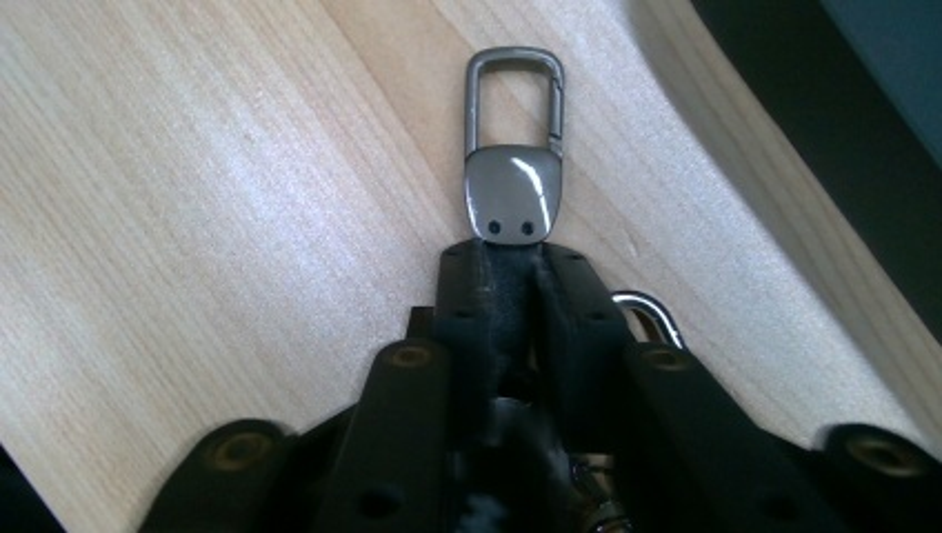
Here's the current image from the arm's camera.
From the image, the width of the metal keychain clasp is estimated at 2 centimeters.
The camera is separated from the metal keychain clasp by 9 centimeters.
